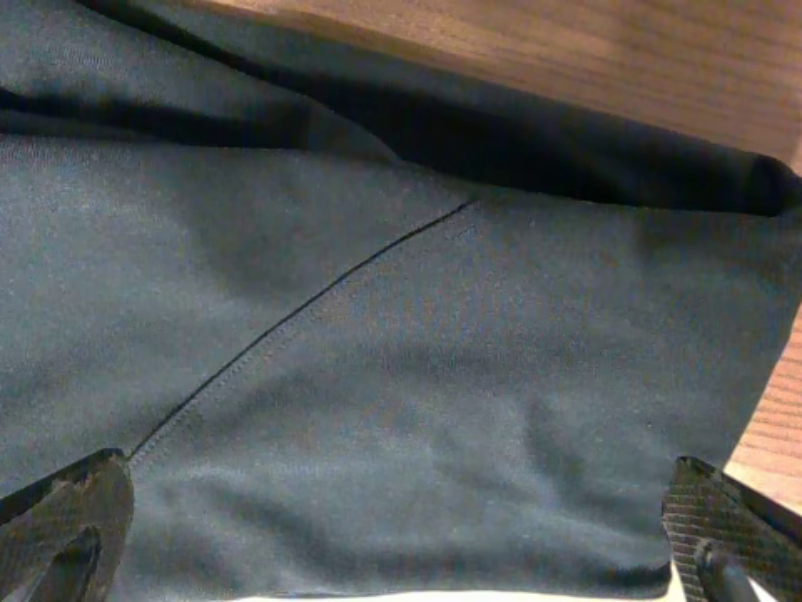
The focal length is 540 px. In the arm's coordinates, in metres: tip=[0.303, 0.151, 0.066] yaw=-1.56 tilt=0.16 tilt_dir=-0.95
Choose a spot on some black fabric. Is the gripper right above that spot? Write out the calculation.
Black fabric: pixel (368, 335)
Where the gripper would land: (367, 335)
Error right in the picture ≈ 0.001 m
Error up in the picture ≈ 0.000 m
Picture right, in the arm's axes = (cos(yaw), sin(yaw)) = (cos(-1.56), sin(-1.56)) = (0.011, -1.000)
Picture up, in the arm's axes = (-sin(yaw), cos(yaw)) = (1.000, 0.011)
Move = error right × picture right + error up × picture up = 0.001 × (0.011, -1.000) + 0.000 × (1.000, 0.011) = (0.000, -0.001) m
New position = tip + move = (0.303, 0.151) + (0.000, -0.001) = (0.303, 0.150) m
Length of the move = √(0.000² + (-0.001)²) = 0.001 m
Lined up (within 0.02 m)? 0.001 < 0.02, so yes
